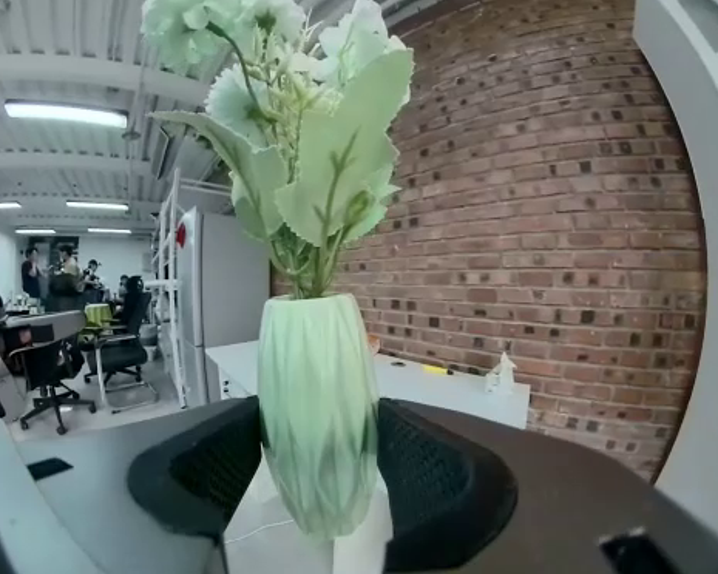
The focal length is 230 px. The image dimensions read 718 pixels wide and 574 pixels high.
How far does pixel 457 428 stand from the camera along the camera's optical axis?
6.8cm

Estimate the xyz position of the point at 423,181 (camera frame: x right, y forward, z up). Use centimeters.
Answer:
(27.4, 91.7, 43.2)

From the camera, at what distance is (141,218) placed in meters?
3.356

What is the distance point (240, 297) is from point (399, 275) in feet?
3.282

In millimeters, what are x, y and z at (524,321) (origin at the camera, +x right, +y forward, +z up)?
(553, 712, -112)

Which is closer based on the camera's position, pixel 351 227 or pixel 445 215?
pixel 351 227

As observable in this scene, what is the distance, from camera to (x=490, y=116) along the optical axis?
2.373 ft

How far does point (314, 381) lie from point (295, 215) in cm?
6.0

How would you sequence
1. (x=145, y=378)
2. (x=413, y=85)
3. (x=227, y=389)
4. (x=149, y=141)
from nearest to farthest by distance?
(x=227, y=389) → (x=413, y=85) → (x=145, y=378) → (x=149, y=141)

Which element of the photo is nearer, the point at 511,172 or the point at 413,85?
the point at 511,172

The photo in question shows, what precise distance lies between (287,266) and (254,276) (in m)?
1.515

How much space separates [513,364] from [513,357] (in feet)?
0.376

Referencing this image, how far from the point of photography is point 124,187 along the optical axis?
2.802 m

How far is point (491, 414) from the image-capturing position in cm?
52.0

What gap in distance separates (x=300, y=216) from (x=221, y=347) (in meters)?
1.161

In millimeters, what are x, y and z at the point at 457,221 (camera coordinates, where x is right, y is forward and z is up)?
(373, 846, 243)

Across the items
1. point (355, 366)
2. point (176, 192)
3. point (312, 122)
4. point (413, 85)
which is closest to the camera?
point (312, 122)

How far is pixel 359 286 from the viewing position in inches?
45.11

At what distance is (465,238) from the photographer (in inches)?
32.75

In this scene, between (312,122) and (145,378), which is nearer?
(312,122)

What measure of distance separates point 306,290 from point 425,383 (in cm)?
74.4

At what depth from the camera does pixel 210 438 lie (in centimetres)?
5.4

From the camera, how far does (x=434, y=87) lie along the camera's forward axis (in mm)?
835
